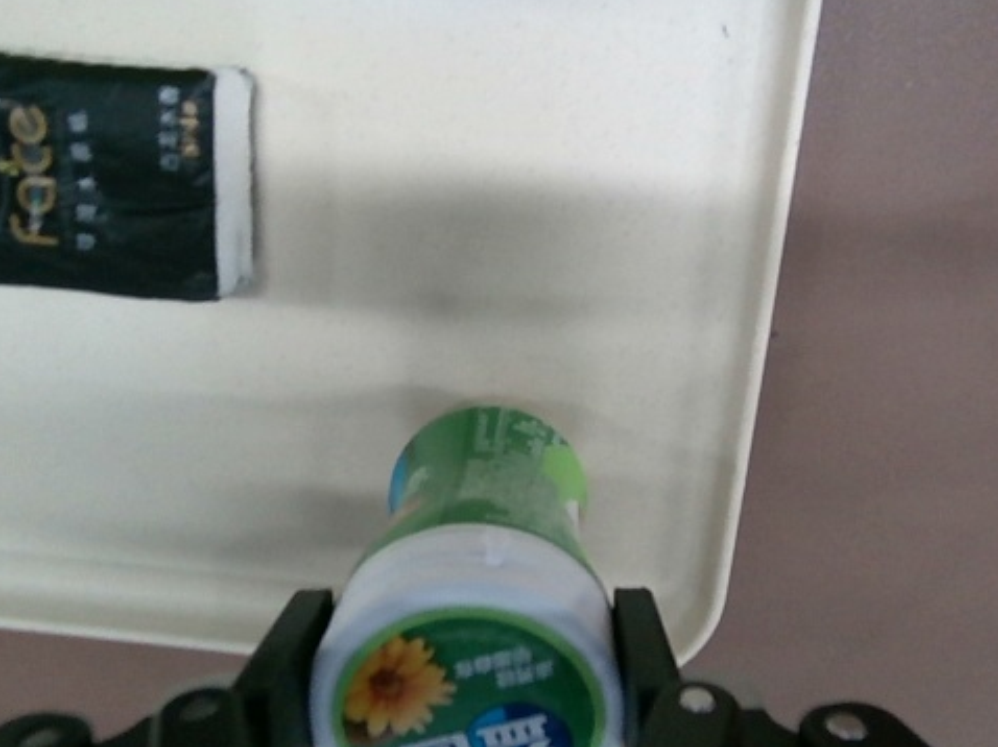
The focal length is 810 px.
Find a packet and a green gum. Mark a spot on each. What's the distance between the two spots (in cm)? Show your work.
Packet: at (78, 170), depth ≈ 17.8 cm
Green gum: at (477, 645), depth ≈ 12.9 cm
Offset in the image plane ≈ 12.7 cm
Depth offset = 17.8 - 12.9 = 4.9 cm
Total distance = √(offset in the image plane² + depth offset²) = √(12.7² + 4.9²) = 13.6 cm
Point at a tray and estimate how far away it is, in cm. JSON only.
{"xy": [541, 153], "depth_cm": 20.0}
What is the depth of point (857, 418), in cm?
21.8
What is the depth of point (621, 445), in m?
0.222
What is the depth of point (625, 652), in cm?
12.4
